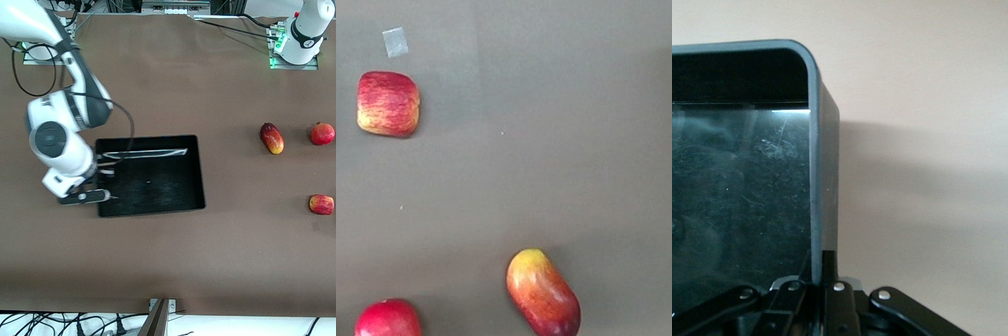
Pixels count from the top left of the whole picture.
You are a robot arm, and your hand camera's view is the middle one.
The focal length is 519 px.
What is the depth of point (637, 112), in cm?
59.8
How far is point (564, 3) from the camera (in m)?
0.582
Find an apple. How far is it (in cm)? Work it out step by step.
Location: (388, 103)
Opposite edges: (387, 135), (390, 72)
Size in pixels = √((390 − 387)² + (135 − 72)²) = 63 px
True size ≈ 6.6 cm
Depth = focal length × true size ÷ size in pixels = 519 × 6.6 ÷ 63 = 54.4 cm
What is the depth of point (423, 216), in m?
0.622
